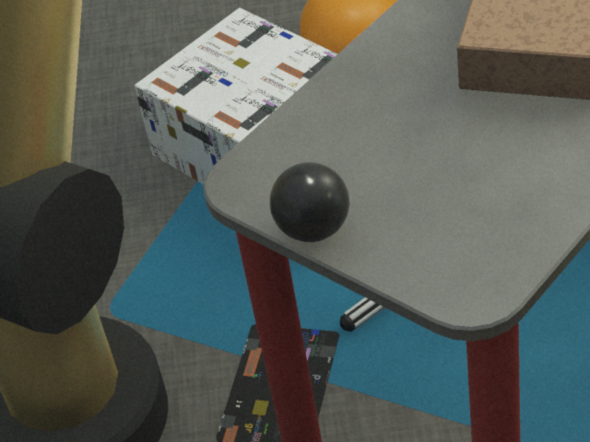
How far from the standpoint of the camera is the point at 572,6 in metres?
0.590

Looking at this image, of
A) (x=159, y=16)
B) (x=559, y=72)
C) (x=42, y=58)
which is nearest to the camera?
(x=559, y=72)

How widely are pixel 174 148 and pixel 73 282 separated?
0.261 metres

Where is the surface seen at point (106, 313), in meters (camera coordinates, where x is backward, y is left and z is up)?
(-0.859, 0.115, -0.057)

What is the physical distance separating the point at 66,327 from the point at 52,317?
16 mm

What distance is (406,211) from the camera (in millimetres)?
550

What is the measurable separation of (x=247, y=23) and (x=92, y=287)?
0.306 m

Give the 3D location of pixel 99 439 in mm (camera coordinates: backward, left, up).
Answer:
(-747, 104, -117)

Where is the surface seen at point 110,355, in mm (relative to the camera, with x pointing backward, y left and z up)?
(-763, 101, -74)

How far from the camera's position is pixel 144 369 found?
77.8 centimetres

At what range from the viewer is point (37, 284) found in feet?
2.138

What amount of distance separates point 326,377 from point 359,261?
0.910 feet

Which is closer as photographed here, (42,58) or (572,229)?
(572,229)

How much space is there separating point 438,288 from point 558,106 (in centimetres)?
11.1

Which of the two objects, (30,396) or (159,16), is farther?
(159,16)

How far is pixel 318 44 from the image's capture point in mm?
949

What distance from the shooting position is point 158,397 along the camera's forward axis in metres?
0.772

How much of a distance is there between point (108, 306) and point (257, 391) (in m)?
0.121

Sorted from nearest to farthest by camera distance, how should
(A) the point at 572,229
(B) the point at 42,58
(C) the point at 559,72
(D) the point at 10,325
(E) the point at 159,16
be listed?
1. (A) the point at 572,229
2. (C) the point at 559,72
3. (B) the point at 42,58
4. (D) the point at 10,325
5. (E) the point at 159,16

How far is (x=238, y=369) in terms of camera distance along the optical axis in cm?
81.3

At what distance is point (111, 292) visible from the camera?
0.871 m

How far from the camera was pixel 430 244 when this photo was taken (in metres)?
0.536
